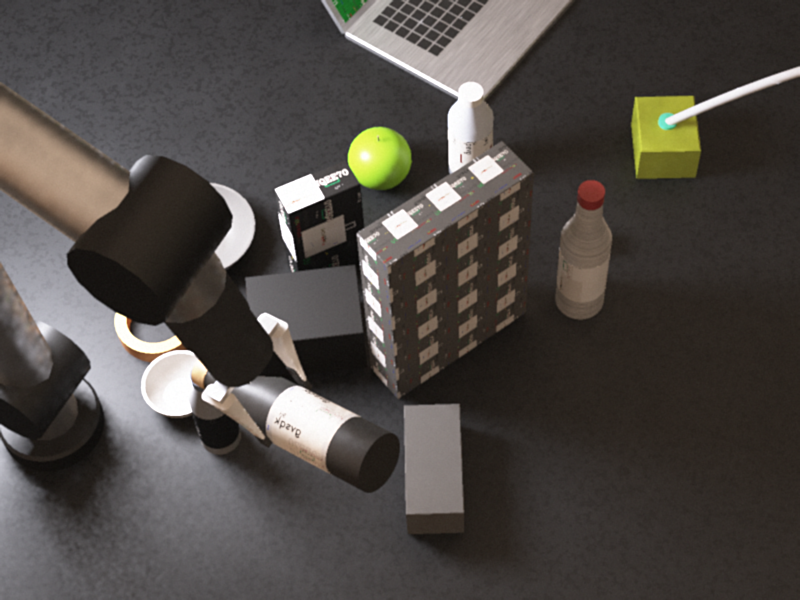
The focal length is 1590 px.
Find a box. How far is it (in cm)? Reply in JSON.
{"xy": [313, 317], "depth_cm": 189.4}
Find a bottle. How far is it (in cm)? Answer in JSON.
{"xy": [316, 430], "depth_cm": 147.3}
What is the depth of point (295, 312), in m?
1.899
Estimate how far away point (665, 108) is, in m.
2.070
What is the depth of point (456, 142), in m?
2.021
